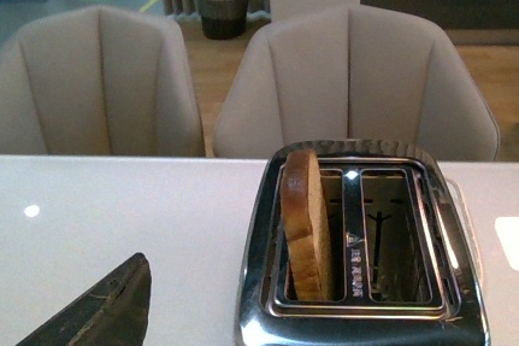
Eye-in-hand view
After a 8 cm push forward along its pointing axis, is the end effector still shy of the toaster located at (363, 270)?
A: No
B: Yes
B
After a 40 cm push forward along its pointing axis, is the end effector still shy of the bread located at (308, 228)?
A: No
B: Yes
A
Measure the sideways offset of the toaster located at (363, 270) from the jaws.
A: right 2.8 cm
B: left 2.8 cm
A
For alignment with the bread located at (308, 228), what lateral step should the arm take? [centimeters]
left 0.8 cm
